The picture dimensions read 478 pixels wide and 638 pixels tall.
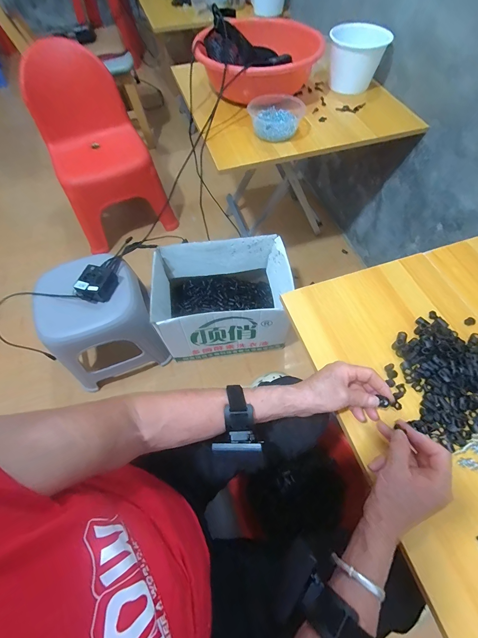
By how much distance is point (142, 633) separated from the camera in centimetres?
20.8

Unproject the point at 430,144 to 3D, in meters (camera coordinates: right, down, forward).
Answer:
(0.535, -0.489, 0.776)

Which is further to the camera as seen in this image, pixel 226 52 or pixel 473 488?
pixel 226 52

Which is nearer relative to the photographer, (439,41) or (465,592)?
(465,592)

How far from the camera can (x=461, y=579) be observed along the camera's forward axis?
1.011 feet

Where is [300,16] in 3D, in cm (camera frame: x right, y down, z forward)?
(25.5, -125.4, 114.9)

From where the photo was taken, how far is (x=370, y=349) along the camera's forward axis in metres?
0.450

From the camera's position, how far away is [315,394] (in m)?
0.343

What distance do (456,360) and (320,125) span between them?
2.342ft

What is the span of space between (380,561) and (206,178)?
1322 millimetres

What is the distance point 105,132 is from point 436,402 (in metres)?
1.371

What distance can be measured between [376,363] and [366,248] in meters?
0.800

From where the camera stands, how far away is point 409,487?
30.0 cm

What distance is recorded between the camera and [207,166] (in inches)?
46.20

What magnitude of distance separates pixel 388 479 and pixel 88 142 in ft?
4.699

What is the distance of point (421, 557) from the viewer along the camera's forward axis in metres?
0.316

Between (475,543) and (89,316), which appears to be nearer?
(475,543)

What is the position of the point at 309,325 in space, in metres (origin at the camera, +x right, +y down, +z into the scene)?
(0.119, 0.011, 0.470)

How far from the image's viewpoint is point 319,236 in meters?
1.238

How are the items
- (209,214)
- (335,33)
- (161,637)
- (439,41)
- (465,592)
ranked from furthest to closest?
(209,214) > (335,33) > (439,41) > (465,592) > (161,637)

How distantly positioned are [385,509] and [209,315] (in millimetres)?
547

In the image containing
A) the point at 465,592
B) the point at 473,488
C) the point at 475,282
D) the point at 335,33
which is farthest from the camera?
the point at 335,33

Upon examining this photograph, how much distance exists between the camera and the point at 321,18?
3.417 feet
